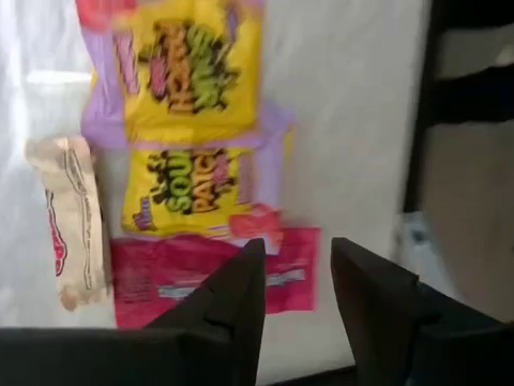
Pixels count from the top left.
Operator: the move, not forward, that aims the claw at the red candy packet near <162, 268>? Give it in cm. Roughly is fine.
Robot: Left: 6 cm, then down: 4 cm
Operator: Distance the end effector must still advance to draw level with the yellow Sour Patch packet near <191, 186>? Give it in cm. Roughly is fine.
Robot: 6 cm
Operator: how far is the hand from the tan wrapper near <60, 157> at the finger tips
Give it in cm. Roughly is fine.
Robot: 11 cm
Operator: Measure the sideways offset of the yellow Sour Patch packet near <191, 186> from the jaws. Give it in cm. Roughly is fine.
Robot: Left: 4 cm
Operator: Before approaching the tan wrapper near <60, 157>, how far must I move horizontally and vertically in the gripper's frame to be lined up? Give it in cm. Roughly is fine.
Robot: Left: 9 cm, then up: 2 cm
